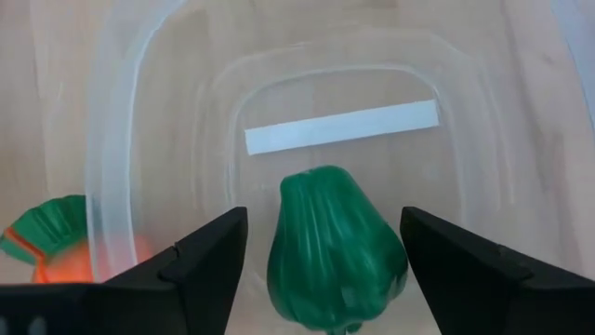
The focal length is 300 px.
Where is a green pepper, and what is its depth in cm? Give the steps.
Pixel: (335, 247)
Opposite edges: (274, 240), (408, 262)
Size in the image = √((408 − 274)² + (262 − 240)²) = 136 px
Real size ≈ 4.4 cm
Distance from the camera = focal length × real size / size in the image = 300 × 4.4 / 136 = 9.7 cm
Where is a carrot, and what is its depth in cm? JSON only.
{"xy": [56, 247], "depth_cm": 11.5}
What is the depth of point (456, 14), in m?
0.14
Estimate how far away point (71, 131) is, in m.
0.15
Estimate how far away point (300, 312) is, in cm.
9.3
